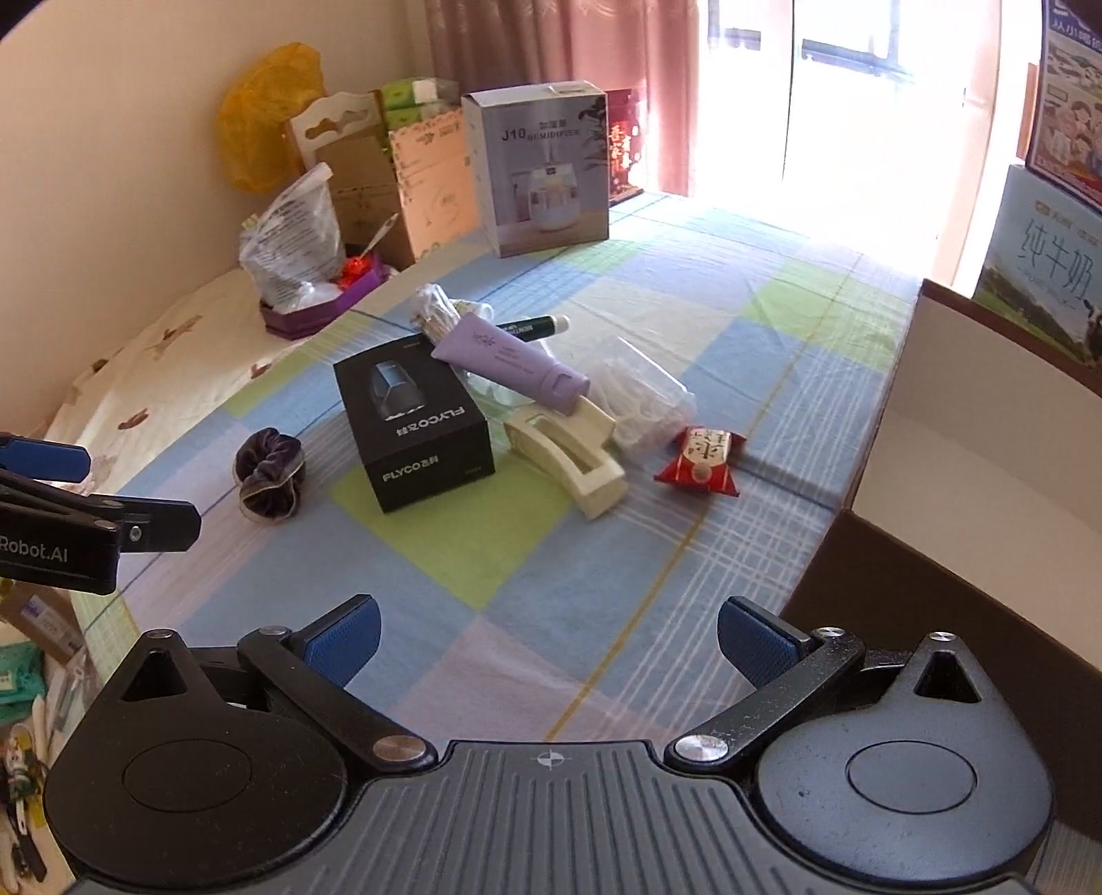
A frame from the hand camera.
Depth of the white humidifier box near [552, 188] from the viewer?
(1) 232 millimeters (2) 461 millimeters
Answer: 2
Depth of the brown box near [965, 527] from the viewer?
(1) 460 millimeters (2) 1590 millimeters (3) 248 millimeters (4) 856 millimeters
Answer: 3
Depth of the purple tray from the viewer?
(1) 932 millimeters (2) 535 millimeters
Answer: 1
